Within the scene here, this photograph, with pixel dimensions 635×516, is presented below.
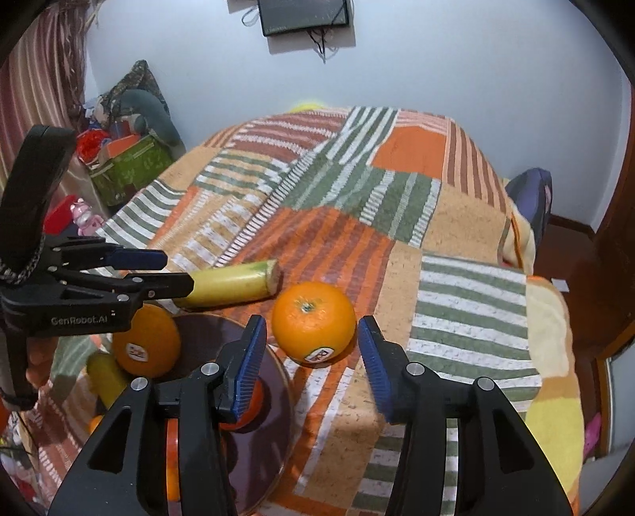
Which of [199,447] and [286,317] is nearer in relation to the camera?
[199,447]

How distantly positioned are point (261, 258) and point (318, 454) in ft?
0.654

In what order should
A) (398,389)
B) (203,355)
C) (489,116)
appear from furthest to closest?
(489,116) → (203,355) → (398,389)

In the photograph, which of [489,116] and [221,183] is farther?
[489,116]

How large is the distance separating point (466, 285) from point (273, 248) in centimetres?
20.4

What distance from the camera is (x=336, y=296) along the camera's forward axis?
0.567 feet

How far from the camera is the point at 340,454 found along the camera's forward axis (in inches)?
5.02

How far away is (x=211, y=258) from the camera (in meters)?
0.273

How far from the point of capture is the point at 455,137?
0.389 meters

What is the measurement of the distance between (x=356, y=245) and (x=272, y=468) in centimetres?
23.5

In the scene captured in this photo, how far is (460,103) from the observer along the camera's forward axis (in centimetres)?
80.6

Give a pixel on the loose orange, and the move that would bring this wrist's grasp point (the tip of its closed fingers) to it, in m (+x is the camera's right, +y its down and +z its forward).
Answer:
(313,321), offset (0.001, 0.002, 0.032)

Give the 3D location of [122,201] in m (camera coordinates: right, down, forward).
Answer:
(-1.153, -0.375, 1.141)

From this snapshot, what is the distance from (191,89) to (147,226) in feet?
4.023

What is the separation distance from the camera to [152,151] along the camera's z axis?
1170 mm

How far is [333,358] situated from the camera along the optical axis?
0.587 ft

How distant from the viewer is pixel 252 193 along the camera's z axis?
1.038ft

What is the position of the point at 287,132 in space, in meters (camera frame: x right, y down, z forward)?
(-0.046, -0.254, 0.430)
